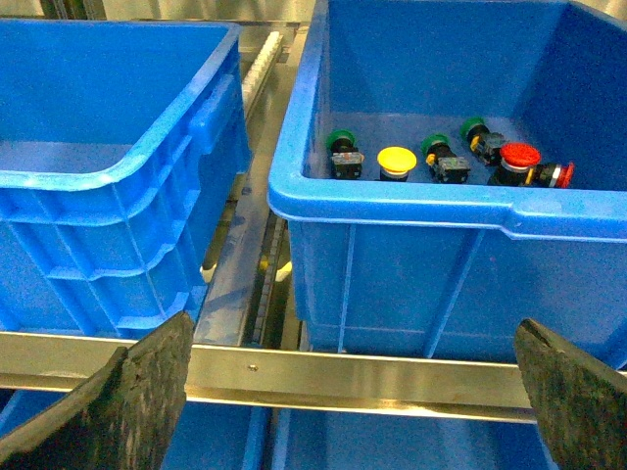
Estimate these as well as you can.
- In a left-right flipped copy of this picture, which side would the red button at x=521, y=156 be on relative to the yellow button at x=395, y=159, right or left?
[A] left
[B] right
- [A]
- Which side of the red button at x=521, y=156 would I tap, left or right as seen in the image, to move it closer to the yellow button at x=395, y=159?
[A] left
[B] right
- [B]
